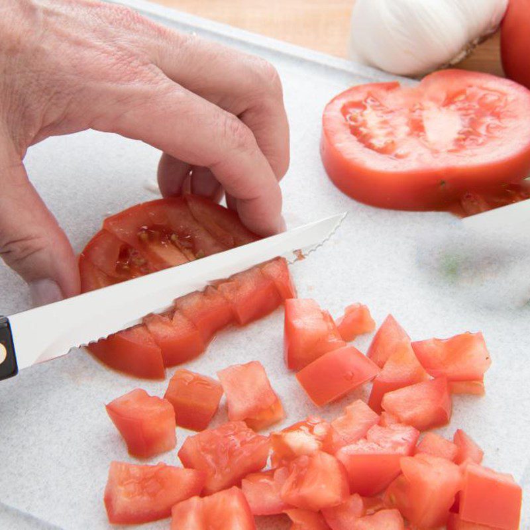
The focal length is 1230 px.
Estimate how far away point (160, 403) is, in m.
0.424
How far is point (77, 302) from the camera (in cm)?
42.9
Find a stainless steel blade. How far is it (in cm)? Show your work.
Pixel: (147, 295)
Edge pixels: (14, 346), (343, 216)
Apparent span = sqrt((343 - 14)^2 + (346 - 216)^2) = 354 px
Physical span ≈ 12.6 cm
Distance = focal length * physical span / apparent span = 1230 * 12.6 / 354 = 43.8 cm
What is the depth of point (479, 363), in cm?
43.7
